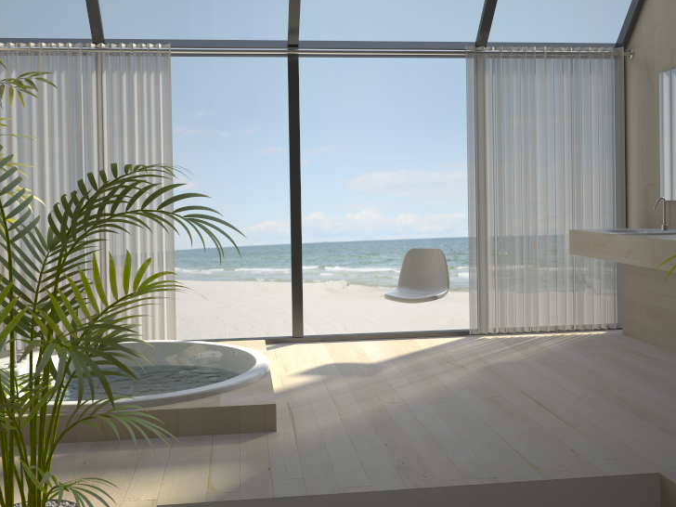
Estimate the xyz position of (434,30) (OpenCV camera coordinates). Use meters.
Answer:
(1.89, -4.38, 15.88)

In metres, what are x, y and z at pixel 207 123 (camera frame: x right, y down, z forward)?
(-2.51, -2.51, 15.75)

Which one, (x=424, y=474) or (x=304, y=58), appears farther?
(x=304, y=58)

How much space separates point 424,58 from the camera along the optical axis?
15.9 meters

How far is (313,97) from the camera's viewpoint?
630 inches

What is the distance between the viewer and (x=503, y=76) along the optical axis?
5891mm

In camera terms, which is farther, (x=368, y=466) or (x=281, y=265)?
(x=281, y=265)

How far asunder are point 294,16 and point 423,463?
3.44 metres

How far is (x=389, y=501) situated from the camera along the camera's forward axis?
9.76ft

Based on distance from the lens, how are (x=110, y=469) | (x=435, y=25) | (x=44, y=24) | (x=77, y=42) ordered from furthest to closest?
1. (x=435, y=25)
2. (x=44, y=24)
3. (x=77, y=42)
4. (x=110, y=469)

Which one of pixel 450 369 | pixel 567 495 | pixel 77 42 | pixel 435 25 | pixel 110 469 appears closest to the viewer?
pixel 567 495

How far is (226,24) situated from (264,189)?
3.27 metres

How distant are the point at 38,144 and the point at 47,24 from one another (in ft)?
33.0

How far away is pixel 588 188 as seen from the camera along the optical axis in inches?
236

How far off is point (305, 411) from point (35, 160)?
276 centimetres

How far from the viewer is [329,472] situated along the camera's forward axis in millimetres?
3182

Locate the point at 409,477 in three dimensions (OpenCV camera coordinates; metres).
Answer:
(0.26, 0.83, 3.10)

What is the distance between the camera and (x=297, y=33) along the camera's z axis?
5695mm

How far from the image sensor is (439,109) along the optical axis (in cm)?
1599

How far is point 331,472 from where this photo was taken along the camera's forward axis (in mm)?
3180

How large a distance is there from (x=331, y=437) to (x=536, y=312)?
9.26 feet

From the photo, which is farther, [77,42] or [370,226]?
[370,226]

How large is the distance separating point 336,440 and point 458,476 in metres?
0.66
